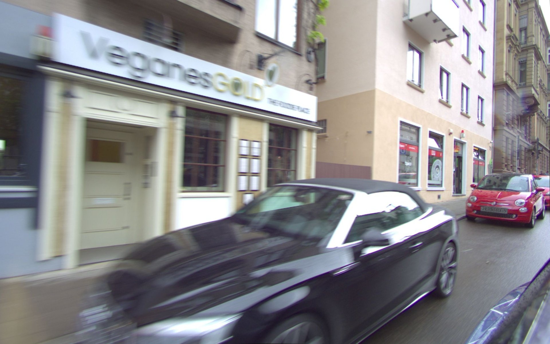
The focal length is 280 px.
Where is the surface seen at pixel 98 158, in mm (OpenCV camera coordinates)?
(-3754, -207, 6162)

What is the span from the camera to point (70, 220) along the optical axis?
399 centimetres

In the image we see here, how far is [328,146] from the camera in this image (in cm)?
1078

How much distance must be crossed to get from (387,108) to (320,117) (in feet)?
8.06

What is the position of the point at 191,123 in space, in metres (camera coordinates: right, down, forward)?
(-2.40, -1.29, 8.54)

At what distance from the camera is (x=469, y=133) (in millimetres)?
15712

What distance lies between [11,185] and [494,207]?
1084 centimetres

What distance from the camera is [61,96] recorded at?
387 centimetres

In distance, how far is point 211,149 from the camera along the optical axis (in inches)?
220

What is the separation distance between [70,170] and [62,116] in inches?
28.4

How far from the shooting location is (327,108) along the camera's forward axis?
429 inches

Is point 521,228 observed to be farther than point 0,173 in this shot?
Yes

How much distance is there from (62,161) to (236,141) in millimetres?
2891

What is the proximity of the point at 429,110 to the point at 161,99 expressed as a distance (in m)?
11.4

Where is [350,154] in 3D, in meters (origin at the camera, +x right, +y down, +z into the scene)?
(2.80, -0.48, 10.03)

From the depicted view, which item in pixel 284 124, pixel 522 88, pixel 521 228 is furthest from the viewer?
pixel 522 88

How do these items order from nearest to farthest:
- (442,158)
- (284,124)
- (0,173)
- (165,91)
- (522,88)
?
1. (0,173)
2. (165,91)
3. (284,124)
4. (442,158)
5. (522,88)

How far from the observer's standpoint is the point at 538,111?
1161 inches

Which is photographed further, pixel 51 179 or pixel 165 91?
pixel 165 91

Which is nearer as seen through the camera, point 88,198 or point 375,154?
point 88,198

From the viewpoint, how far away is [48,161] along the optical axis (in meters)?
3.83

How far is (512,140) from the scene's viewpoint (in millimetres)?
22536

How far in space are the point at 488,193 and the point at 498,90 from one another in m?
18.2
